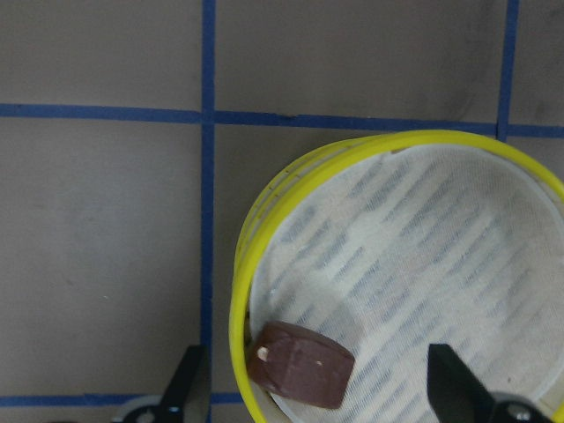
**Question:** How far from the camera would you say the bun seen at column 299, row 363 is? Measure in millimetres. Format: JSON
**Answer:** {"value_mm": 222}

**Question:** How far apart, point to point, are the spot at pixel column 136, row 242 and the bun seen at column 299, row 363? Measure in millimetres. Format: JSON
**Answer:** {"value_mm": 178}

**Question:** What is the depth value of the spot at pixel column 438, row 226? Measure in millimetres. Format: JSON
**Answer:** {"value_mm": 261}

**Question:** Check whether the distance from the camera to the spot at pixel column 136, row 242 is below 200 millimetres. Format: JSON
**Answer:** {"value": false}

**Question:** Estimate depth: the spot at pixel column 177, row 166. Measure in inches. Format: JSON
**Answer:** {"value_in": 12.8}

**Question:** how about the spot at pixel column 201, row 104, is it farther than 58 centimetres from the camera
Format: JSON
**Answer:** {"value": false}

